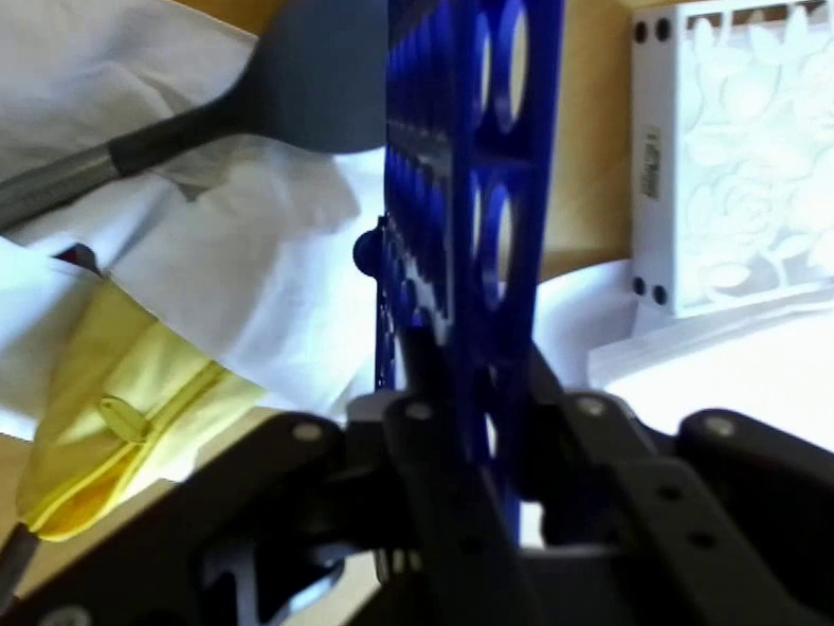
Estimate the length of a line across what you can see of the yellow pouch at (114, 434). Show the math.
True size ≈ 10.8 cm
Opposite edges: (40, 539), (183, 339)
Size in the image = √((183 − 40)² + (539 − 339)²) = 246 px
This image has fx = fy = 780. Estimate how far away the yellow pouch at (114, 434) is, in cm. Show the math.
Depth = focal length × true size ÷ size in the image = 780 × 10.8 ÷ 246 = 34.2 cm
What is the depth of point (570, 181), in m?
0.423
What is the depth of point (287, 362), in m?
0.360
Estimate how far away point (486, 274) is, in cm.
13.1
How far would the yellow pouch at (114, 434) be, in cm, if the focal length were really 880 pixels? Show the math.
Depth = focal length × true size ÷ size in the image = 880 × 10.8 ÷ 246 = 38.6 cm
